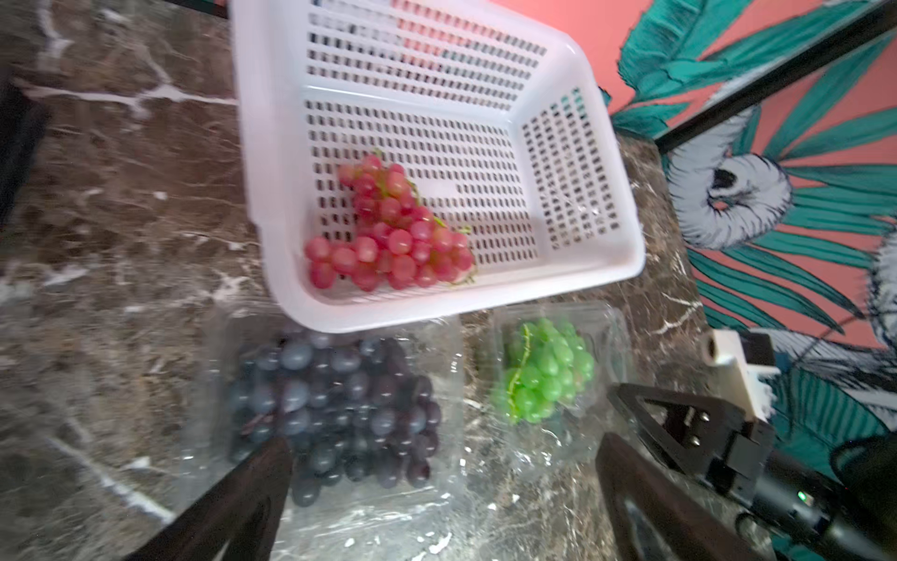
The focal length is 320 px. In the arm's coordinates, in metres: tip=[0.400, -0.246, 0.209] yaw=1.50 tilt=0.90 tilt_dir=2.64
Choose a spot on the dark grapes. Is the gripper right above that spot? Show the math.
Dark grapes: at (335, 402)
Going straight down, the gripper lands at: (347, 415)
Offset right in the picture ≈ -0.009 m
Offset up in the picture ≈ 0.007 m
Picture right, in the arm's axes = (cos(yaw), sin(yaw)) = (cos(1.50), sin(1.50)) = (0.071, 0.997)
Picture up, in the arm's axes = (-sin(yaw), cos(yaw)) = (-0.997, 0.071)
Move = offset right · picture right + offset up · picture up = -0.009 · (0.071, 0.997) + 0.007 · (-0.997, 0.071) = (-0.008, -0.008) m
Goal = tip + move = (0.400, -0.246) + (-0.008, -0.008) = (0.392, -0.254) m
Distance to move = √((-0.008)² + (-0.008)²) = 0.011 m
Lined up (within 0.02 m)? 0.011 < 0.02, so yes
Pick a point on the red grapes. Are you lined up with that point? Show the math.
Red grapes: at (393, 233)
Going straight down, the gripper lands at: (347, 415)
Offset right in the picture ≈ 0.021 m
Offset up in the picture ≈ 0.122 m
Picture right, in the arm's axes = (cos(yaw), sin(yaw)) = (cos(1.50), sin(1.50)) = (0.071, 0.997)
Picture up, in the arm's axes = (-sin(yaw), cos(yaw)) = (-0.997, 0.071)
Move = offset right · picture right + offset up · picture up = 0.021 · (0.071, 0.997) + 0.122 · (-0.997, 0.071) = (-0.120, 0.030) m
Goal = tip + move = (0.400, -0.246) + (-0.120, 0.030) = (0.280, -0.216) m
Distance to move = √((-0.120)² + 0.030²) = 0.124 m
Lined up (within 0.02 m)? 0.124 ≥ 0.02, so no
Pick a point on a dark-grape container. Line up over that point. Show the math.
Dark-grape container: at (452, 370)
Going straight down, the gripper lands at: (347, 415)
Offset right in the picture ≈ 0.112 m
Offset up in the picture ≈ 0.031 m
Picture right, in the arm's axes = (cos(yaw), sin(yaw)) = (cos(1.50), sin(1.50)) = (0.071, 0.997)
Picture up, in the arm's axes = (-sin(yaw), cos(yaw)) = (-0.997, 0.071)
Move = offset right · picture right + offset up · picture up = 0.112 · (0.071, 0.997) + 0.031 · (-0.997, 0.071) = (-0.023, 0.114) m
Goal = tip + move = (0.400, -0.246) + (-0.023, 0.114) = (0.377, -0.132) m
Distance to move = √((-0.023)² + 0.114²) = 0.116 m
Lined up before moving (within 0.02 m)? 0.116 ≥ 0.02, so no
